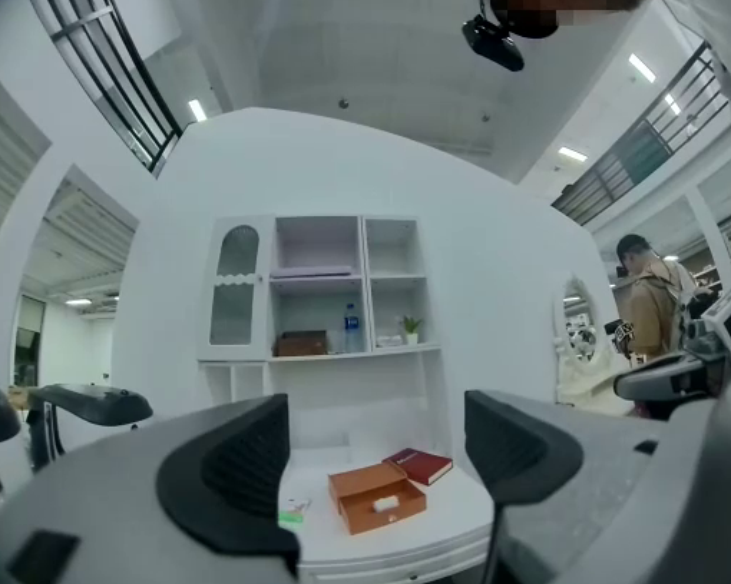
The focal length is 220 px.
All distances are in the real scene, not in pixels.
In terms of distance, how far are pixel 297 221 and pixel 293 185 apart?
58.8cm

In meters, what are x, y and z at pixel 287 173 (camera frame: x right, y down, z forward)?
(-0.583, -0.868, 1.444)

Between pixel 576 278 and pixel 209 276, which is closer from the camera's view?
pixel 209 276

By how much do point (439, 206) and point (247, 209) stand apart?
4.309 ft

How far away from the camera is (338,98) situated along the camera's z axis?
3755 mm

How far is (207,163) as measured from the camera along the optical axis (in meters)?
1.504

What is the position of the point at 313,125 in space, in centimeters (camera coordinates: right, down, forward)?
(-50.3, -153.6, 169.2)

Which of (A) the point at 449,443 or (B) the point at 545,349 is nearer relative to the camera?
(A) the point at 449,443

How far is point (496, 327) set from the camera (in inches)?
44.75

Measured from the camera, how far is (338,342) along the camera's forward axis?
41.81 inches

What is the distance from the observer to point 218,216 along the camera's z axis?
1.294 m

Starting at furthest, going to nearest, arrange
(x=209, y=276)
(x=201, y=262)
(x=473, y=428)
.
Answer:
(x=201, y=262), (x=209, y=276), (x=473, y=428)

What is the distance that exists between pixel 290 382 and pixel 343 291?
52.5 centimetres

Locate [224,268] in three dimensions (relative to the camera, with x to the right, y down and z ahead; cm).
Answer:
(-62.5, -10.5, 87.2)

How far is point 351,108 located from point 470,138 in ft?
9.862

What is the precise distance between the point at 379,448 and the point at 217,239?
1.239 m

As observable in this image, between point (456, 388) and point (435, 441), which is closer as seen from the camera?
point (435, 441)

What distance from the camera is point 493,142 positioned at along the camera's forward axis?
4.430 metres

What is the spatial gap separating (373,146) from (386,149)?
0.109 m

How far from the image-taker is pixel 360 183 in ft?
4.701

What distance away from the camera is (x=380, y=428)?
0.918m

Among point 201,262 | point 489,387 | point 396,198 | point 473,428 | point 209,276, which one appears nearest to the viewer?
point 473,428

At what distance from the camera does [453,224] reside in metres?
1.361
